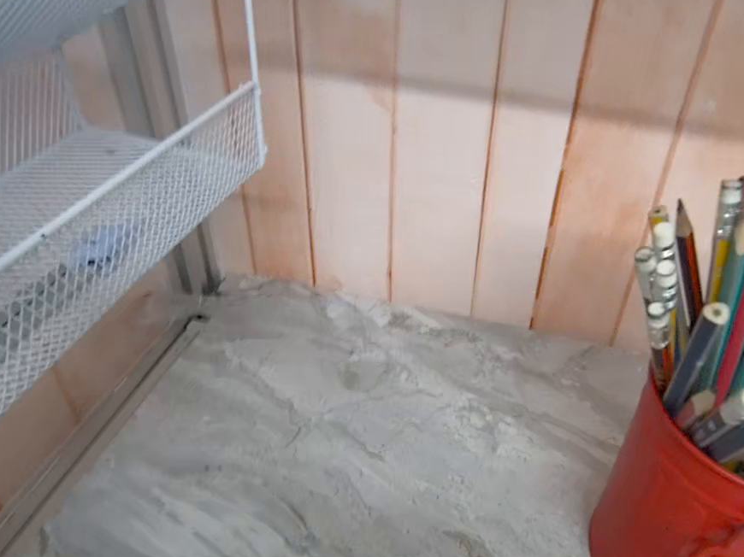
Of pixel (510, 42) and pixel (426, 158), pixel (426, 158) is lower.
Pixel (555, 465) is 0.0 centimeters above the countertop.
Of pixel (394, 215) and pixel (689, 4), pixel (689, 4) is higher.
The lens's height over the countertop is 28.1 centimeters.
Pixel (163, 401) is 0.0 centimeters above the countertop.
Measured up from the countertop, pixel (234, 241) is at 1.6 centimeters.
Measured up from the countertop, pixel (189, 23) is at 17.3 centimeters.
